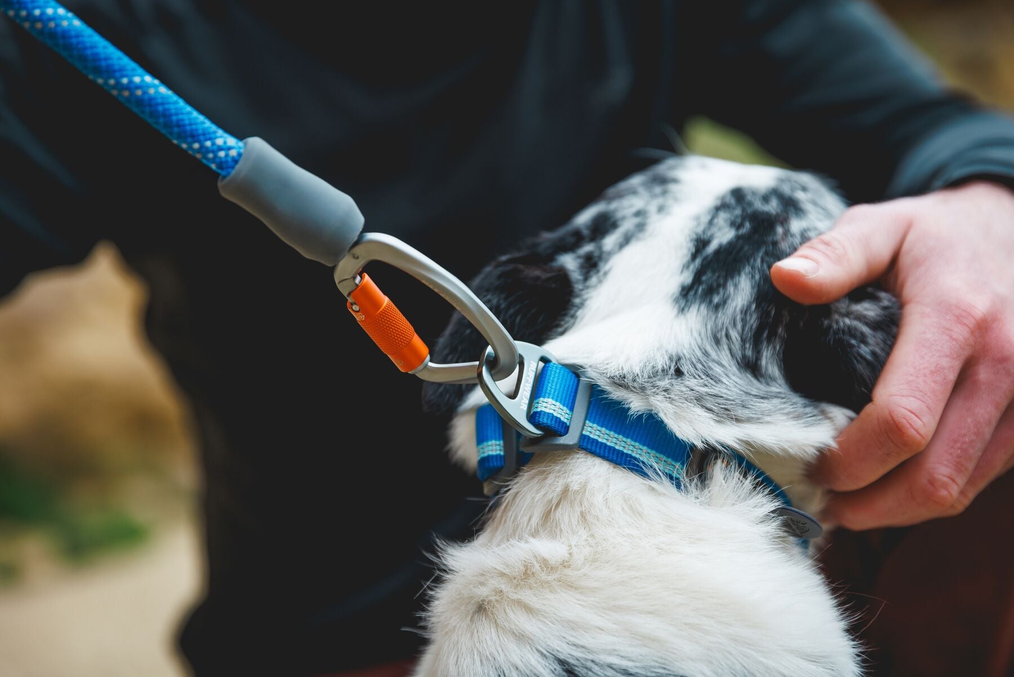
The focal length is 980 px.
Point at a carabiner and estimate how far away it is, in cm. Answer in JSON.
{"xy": [395, 322], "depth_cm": 38.6}
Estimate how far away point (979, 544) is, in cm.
51.0
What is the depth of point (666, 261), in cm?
45.8
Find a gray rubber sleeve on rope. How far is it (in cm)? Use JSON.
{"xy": [293, 203], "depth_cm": 35.9}
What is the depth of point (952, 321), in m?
0.448
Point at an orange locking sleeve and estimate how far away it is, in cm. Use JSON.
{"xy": [386, 326], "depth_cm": 38.4}
